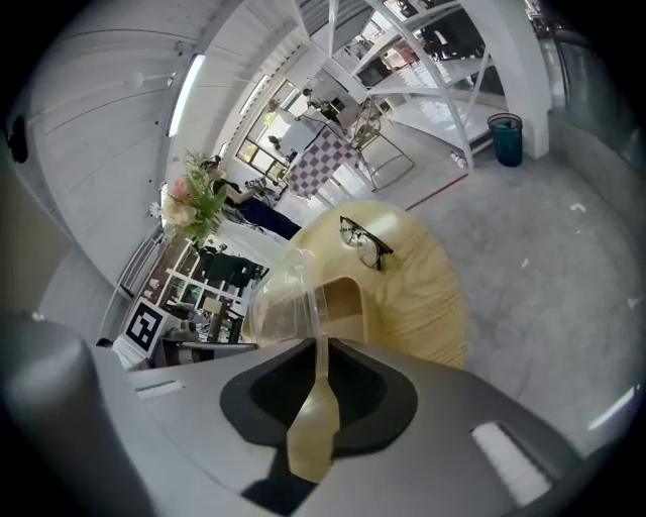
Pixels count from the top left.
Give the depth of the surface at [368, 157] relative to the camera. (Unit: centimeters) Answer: 184.4
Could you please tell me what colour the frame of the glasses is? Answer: Black
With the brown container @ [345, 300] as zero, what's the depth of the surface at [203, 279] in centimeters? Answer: 306.1
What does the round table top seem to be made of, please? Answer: It seems to be made of light-coloured wood.
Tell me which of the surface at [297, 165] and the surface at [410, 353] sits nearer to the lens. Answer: surface at [410, 353]
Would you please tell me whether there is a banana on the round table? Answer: No
